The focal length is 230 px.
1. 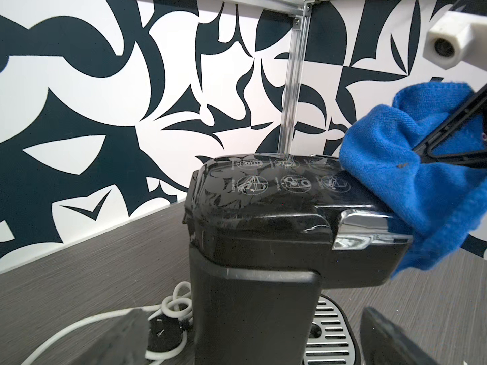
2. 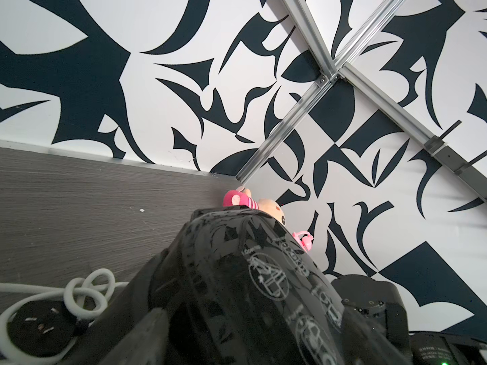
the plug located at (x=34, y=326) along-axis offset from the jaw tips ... 6.8 cm
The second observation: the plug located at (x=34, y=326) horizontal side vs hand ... Left
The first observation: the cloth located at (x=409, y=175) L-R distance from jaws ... Right by 10.8 cm
